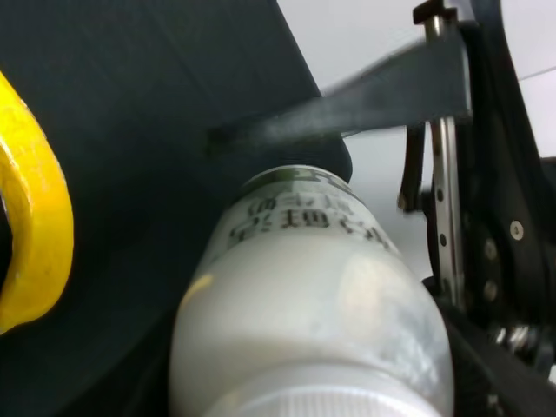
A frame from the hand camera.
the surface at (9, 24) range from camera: 26.4 cm
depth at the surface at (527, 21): 52.2 cm
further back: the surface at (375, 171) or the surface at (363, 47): the surface at (375, 171)
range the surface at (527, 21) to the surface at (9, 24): 46.6 cm
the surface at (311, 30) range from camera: 57.8 cm
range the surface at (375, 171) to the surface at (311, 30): 19.8 cm
